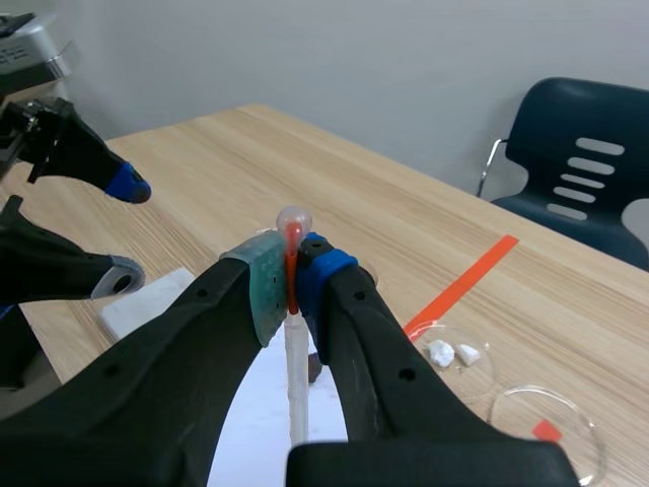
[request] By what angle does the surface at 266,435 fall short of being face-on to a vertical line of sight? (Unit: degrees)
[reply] 0°
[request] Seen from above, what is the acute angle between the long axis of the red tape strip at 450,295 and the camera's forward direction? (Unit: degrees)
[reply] 44°
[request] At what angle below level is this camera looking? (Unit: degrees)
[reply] 38°
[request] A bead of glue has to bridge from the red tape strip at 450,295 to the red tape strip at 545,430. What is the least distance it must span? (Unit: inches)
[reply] 5.3 inches
